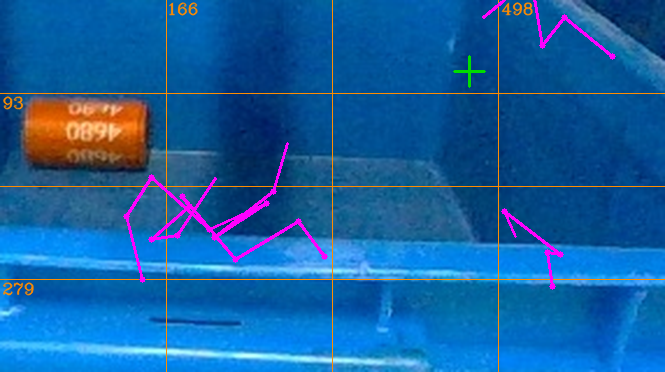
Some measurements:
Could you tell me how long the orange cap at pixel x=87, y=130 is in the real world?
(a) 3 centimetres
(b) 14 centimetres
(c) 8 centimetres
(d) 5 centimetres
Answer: c
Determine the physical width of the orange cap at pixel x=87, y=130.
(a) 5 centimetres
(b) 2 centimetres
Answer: a
